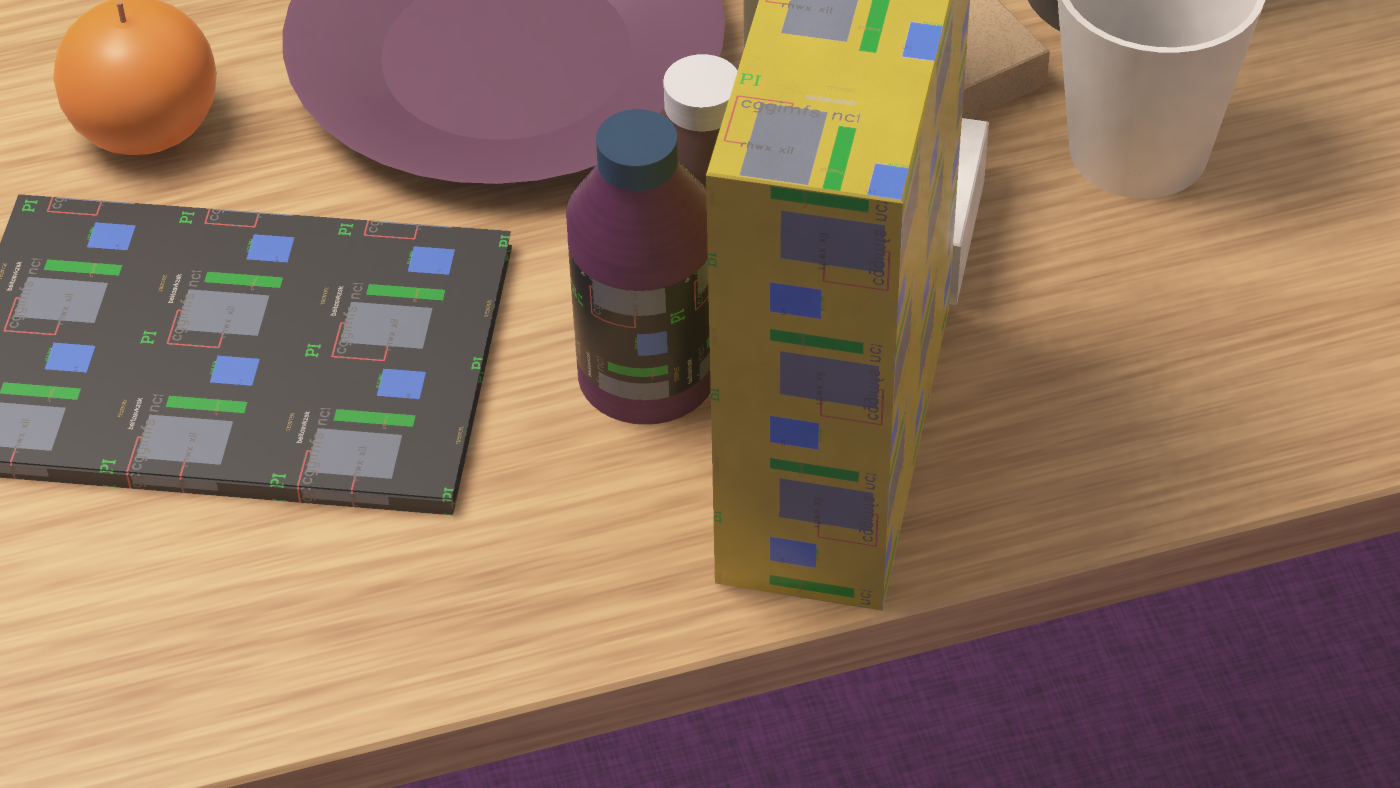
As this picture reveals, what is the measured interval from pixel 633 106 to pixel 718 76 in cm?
12.3

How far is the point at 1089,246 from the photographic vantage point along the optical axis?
48.83 inches

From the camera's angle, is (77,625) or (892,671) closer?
(77,625)

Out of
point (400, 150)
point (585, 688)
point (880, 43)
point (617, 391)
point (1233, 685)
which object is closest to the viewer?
point (880, 43)

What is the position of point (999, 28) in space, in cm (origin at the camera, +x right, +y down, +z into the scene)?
(13.0, -15.9, 129.6)

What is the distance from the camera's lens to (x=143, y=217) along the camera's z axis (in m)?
1.247

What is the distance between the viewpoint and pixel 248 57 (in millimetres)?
1324

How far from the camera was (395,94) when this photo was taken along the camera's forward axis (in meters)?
1.301

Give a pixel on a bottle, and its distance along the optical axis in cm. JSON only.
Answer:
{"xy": [640, 274], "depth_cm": 111.5}

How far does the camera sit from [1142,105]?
1206 millimetres

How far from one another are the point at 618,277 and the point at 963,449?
0.158 meters

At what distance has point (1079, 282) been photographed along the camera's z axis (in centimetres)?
122.7

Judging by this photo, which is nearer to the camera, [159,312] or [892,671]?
[159,312]

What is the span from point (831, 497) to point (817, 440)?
0.031 metres

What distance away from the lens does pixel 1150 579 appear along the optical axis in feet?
3.771

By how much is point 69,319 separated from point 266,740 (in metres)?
0.223

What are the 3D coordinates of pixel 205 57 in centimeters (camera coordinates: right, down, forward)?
(-20.9, -14.2, 126.1)

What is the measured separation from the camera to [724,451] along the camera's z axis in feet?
3.502
